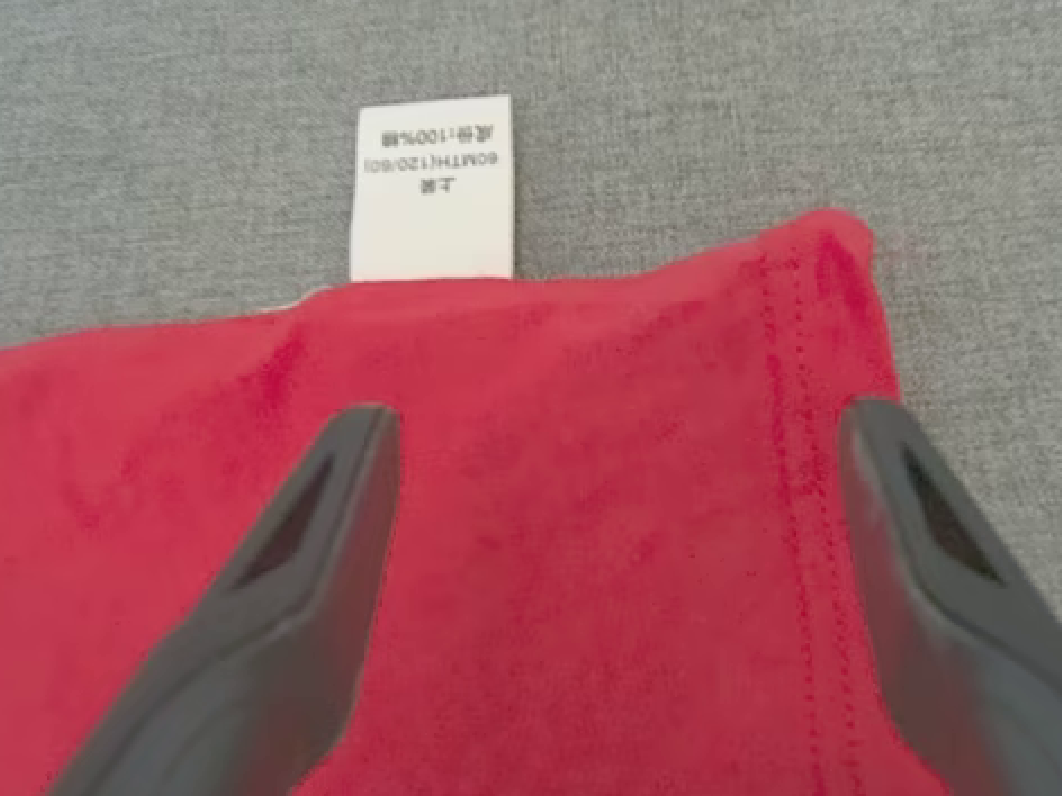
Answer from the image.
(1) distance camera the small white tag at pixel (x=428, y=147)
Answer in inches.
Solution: ~7.1 in
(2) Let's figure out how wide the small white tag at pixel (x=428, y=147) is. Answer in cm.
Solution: ~2.6 cm
